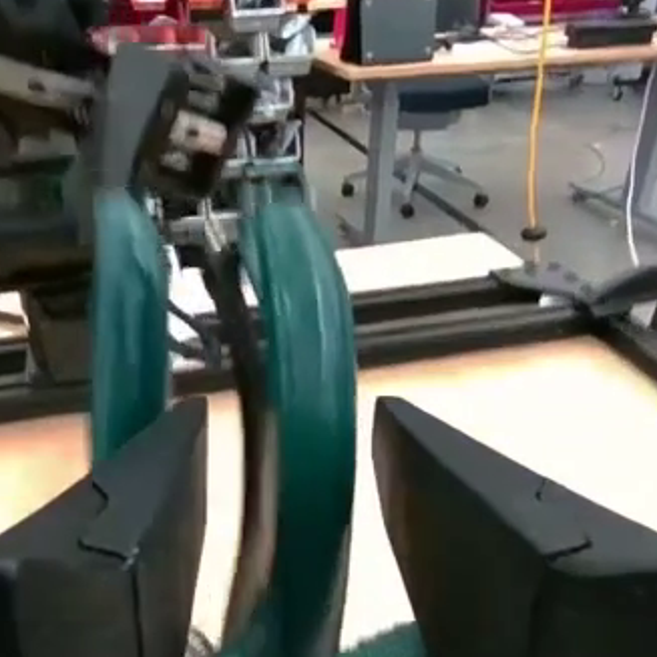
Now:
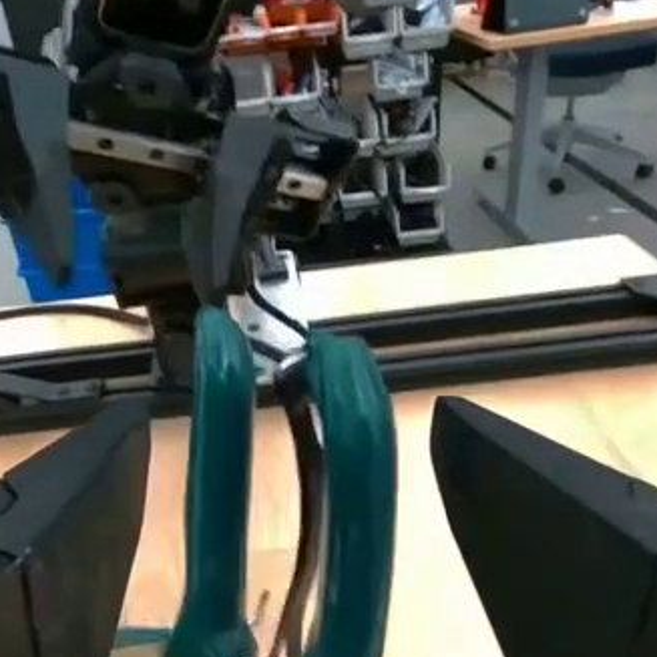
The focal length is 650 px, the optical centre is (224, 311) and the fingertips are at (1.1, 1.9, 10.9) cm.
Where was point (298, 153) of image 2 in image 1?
[193, 102]
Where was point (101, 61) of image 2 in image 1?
out of view
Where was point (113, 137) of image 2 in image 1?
out of view
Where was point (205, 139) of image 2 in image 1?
[91, 71]
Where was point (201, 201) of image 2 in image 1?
[88, 146]
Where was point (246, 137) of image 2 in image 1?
[138, 66]
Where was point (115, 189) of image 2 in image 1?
out of view
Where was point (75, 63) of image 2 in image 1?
out of view
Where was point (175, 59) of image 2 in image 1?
out of view
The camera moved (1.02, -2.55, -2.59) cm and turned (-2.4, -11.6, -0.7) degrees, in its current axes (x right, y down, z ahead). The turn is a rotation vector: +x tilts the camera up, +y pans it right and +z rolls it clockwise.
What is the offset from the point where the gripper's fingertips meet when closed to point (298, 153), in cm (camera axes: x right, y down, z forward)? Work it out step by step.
In image 1: (193, 102)
Lens distortion: small
Without the rotation = (193, 102) rotated by (2.4, 11.6, 0.7) degrees = (329, 69)
Shift in y = 69 - 153 = -84 px
Pixels from centre = 69 - 311 = -242 px
Depth = (focal length * move down - pixels from centre * move ahead) / shift = (650 * (-2.55) - (-242) * (-2.59)) / (-84) = (-1657.5 - 626.78) / (-84) = -2284.28 / (-84) = 27.2 cm
Right of the camera = (x - centre x) * depth / focal length = (298 - 224) * 27.2 / 650 = 3.1 cm
Down from the camera = (y - centre y) * depth / focal length = (153 - 311) * 27.2 / 650 = -6.6 cm
Offset = (right, down, depth) - fingertips = (3.1, -6.6, 27.2) - (1.1, 1.9, 10.9) = (2.0, -8.5, 16.3) cm
Would closing now pinch that exact spot? no
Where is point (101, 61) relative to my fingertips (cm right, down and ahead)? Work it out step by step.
In image 1: out of view, so can't triangulate
Estimated depth: about 24.5 cm
Right of the camera = (x - centre x) * depth / focal length = (101 - 224) * 24.5 / 650 = -4.6 cm
Down from the camera = (y - centre y) * depth / focal length = (61 - 311) * 24.5 / 650 = -9.4 cm
Offset = (right, down, depth) - fingertips = (-4.6, -9.4, 24.5) - (1.1, 1.9, 10.9) = (-5.7, -11.3, 13.6) cm
Would closing now pinch that exact spot? no
